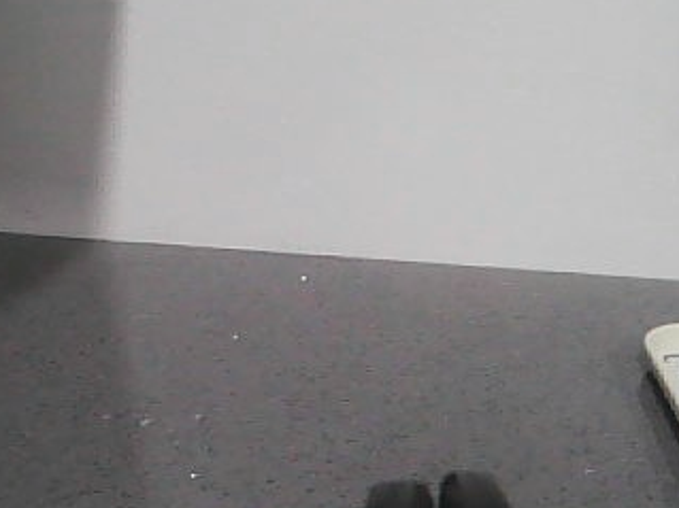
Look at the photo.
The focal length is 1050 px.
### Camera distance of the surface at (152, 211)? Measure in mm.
about 714 mm

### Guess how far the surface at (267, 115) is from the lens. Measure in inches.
about 27.0 in

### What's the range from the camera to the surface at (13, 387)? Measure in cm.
about 48.1 cm

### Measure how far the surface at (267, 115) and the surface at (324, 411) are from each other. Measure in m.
about 0.274 m

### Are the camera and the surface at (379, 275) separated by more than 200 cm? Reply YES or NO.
NO

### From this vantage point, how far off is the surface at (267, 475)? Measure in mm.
about 405 mm

